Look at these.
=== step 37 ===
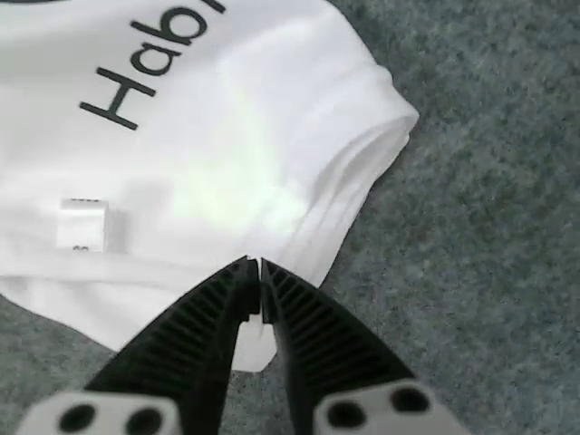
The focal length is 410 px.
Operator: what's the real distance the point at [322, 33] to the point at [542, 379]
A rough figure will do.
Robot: Just about 19 cm.
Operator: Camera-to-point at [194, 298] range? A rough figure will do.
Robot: Its depth is about 11 cm.
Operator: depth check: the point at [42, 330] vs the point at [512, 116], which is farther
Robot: I'd go with the point at [42, 330].
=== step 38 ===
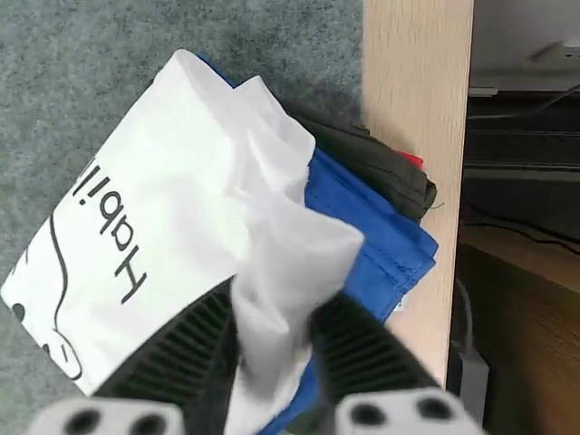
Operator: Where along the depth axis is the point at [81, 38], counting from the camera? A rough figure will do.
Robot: That's 24 cm.
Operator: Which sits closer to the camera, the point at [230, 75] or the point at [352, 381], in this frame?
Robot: Closer: the point at [352, 381]
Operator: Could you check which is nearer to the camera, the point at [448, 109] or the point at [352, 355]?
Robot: The nearer one is the point at [352, 355].
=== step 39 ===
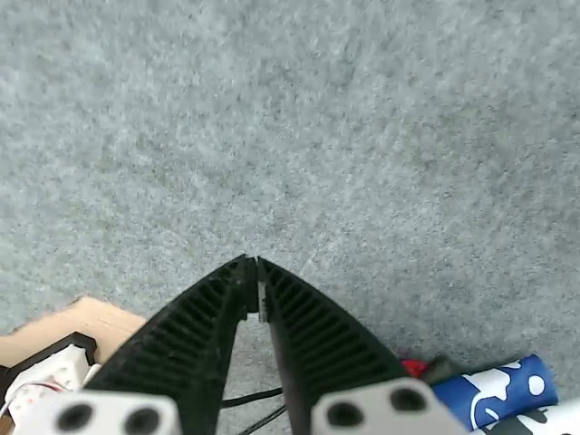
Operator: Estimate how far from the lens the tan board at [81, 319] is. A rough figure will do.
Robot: Looks like 26 cm.
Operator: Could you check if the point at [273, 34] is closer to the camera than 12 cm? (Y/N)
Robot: N
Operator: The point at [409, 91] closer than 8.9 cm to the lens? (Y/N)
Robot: N
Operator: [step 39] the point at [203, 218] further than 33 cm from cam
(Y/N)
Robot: N
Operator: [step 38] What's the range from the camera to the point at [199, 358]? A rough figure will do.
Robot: Roughly 9 cm from the viewpoint.
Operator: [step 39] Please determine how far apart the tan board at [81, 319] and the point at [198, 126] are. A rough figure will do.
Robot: 15 cm or so.
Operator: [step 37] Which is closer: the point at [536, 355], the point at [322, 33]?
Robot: Going with the point at [322, 33].
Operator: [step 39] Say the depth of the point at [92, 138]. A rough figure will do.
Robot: Estimated at 21 cm.
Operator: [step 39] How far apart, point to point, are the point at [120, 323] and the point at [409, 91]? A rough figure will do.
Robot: Just about 22 cm.
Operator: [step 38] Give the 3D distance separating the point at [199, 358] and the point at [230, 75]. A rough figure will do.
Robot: About 18 cm, straight-line.
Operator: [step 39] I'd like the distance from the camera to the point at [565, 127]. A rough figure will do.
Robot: 21 cm from the camera.
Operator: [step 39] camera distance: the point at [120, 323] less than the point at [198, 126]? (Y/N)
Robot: N
